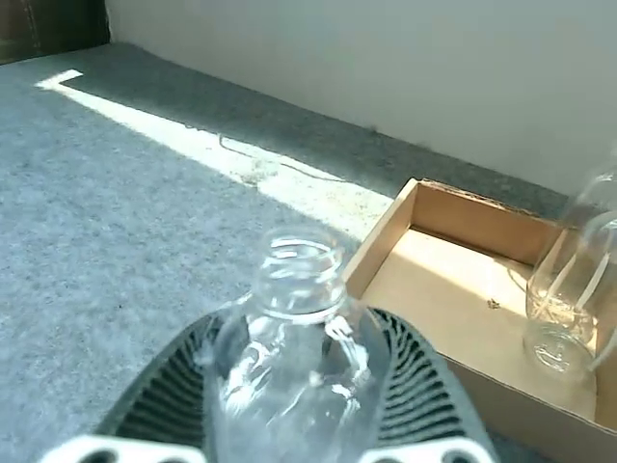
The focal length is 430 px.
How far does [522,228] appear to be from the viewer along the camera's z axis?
31.1 cm

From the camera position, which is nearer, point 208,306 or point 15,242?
point 208,306

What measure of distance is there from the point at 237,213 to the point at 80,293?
12.5 centimetres

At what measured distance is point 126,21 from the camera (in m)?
0.65

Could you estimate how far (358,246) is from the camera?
0.33 m

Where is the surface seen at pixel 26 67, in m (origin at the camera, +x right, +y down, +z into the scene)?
(-0.384, -0.217, 0.569)

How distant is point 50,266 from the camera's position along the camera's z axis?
0.28 meters

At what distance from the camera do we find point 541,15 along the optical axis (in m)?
0.36

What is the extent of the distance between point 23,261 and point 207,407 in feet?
0.85

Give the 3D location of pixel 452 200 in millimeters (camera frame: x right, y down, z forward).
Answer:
(100, -24, 326)

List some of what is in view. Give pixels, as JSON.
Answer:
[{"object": "uncapped clear bottle", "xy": [294, 356]}]

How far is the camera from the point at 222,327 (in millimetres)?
108

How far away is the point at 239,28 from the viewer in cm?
53.7

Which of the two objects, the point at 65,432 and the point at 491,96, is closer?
the point at 65,432

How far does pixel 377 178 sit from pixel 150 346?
0.819 feet

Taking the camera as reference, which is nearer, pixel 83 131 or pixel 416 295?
pixel 416 295

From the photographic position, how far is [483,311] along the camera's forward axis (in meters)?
0.28

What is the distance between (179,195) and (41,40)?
42.5cm
